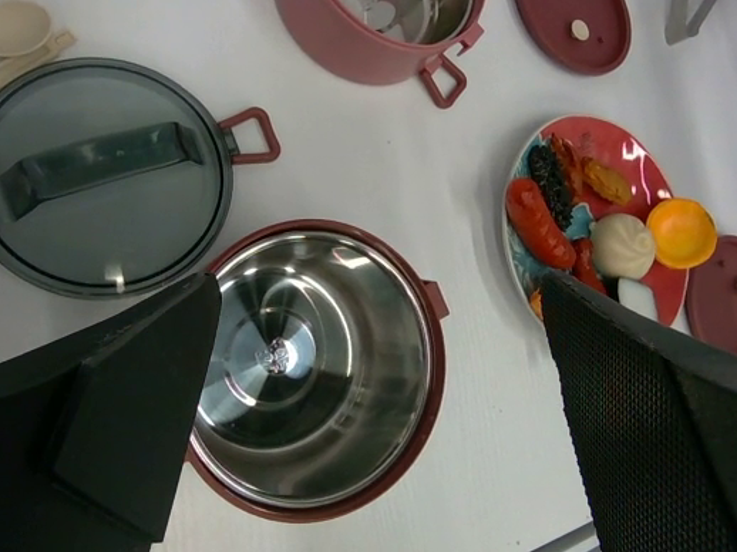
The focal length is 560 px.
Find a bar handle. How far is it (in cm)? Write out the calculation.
Pixel: (87, 179)
Endpoints: (91, 140), (104, 182)
Size in pixels = √((104 − 91)² + (182 − 140)²) = 44 px
True size ≈ 2.3 cm
Depth = focal length × true size / size in pixels = 560 × 2.3 / 44 = 29.3 cm
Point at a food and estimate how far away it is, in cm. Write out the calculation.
Pixel: (601, 228)
Endpoints: (623, 214), (623, 278)
Size in pixels = 278 − 214 = 64 px
True size ≈ 5.4 cm
Depth = focal length × true size / size in pixels = 560 × 5.4 / 64 = 47.2 cm
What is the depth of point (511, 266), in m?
0.423
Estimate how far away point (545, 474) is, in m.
0.431
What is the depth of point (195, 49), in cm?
37.1
